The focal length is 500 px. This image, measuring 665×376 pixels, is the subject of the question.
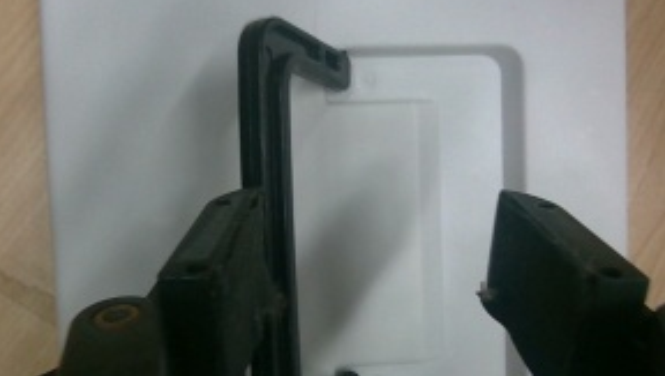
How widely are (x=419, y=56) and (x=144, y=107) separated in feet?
0.275

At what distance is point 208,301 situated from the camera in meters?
0.072

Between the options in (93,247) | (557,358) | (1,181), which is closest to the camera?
(557,358)

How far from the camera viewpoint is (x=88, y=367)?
0.200 feet

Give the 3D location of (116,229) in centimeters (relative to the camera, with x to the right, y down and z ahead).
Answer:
(-6.5, 1.3, 15.0)

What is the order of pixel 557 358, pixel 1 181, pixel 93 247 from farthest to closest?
pixel 1 181
pixel 93 247
pixel 557 358

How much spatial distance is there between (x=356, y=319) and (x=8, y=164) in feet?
0.431

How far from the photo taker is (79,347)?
6.4 centimetres

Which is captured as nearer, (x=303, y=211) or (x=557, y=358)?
(x=557, y=358)

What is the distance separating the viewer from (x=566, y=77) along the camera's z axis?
154 mm

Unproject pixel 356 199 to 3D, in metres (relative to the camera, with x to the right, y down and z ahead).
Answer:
(0.007, 0.004, 0.153)

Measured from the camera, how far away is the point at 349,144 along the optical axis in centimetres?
15.3

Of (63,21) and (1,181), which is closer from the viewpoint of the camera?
(63,21)

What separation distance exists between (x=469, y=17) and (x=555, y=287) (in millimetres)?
100

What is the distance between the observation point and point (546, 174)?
15.3 cm

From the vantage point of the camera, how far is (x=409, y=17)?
0.153 meters

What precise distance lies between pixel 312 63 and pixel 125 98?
0.059 meters

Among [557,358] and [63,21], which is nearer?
[557,358]

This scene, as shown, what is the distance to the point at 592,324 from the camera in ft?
0.237

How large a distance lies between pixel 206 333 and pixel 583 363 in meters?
0.057

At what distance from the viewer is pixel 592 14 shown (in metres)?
0.154

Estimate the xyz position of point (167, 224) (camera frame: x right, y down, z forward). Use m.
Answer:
(-0.050, 0.011, 0.150)
